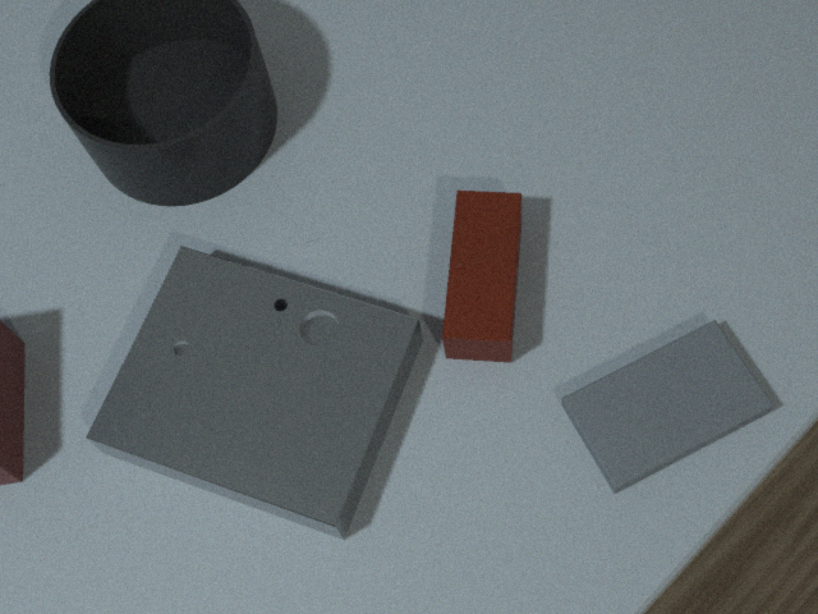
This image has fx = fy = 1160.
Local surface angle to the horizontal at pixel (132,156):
90°
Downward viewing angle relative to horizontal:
65°
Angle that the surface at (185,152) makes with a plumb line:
1°
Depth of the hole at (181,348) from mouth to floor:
4 millimeters
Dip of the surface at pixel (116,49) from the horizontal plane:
89°
